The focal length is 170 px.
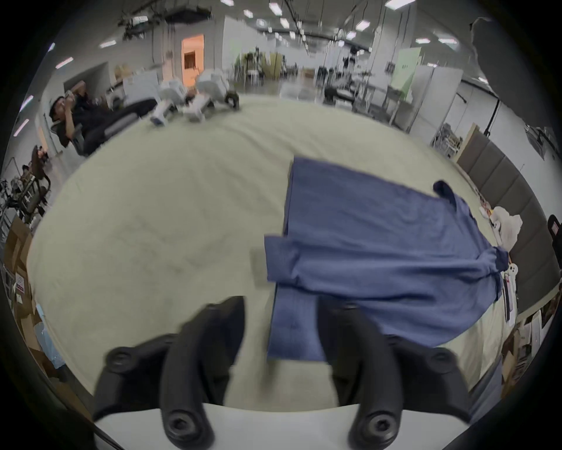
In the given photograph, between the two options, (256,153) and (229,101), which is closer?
(256,153)

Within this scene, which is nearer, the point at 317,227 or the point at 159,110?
the point at 317,227

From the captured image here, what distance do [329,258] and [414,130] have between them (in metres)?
3.65

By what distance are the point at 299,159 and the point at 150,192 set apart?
0.871 feet

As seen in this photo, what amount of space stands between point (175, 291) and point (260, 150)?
0.928ft

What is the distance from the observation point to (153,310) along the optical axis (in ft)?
0.39

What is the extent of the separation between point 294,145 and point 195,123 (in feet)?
1.06

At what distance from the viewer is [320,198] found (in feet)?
0.76

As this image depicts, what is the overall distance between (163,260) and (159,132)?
0.46 m

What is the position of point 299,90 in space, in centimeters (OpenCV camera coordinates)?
(49.1, -370.5, 355.2)

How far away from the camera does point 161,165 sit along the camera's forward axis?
257 millimetres

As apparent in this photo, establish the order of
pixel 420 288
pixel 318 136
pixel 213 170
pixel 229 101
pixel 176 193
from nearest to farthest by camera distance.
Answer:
pixel 420 288, pixel 176 193, pixel 213 170, pixel 318 136, pixel 229 101

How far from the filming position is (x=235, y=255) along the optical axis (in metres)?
0.17

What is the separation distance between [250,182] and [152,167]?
0.22 metres

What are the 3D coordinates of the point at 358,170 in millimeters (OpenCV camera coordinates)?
(159, -114, 308)

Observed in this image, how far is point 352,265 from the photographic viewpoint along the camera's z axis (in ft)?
0.55

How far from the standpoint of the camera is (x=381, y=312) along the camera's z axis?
0.460 feet

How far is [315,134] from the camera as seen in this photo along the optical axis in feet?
1.30

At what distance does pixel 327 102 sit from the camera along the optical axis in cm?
283.4

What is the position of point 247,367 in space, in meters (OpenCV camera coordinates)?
(-0.029, 0.121, 0.106)

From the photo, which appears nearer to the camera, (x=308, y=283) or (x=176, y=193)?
(x=308, y=283)

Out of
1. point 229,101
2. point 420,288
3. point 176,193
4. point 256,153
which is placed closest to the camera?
point 420,288

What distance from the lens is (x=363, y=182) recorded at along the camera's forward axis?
0.886ft
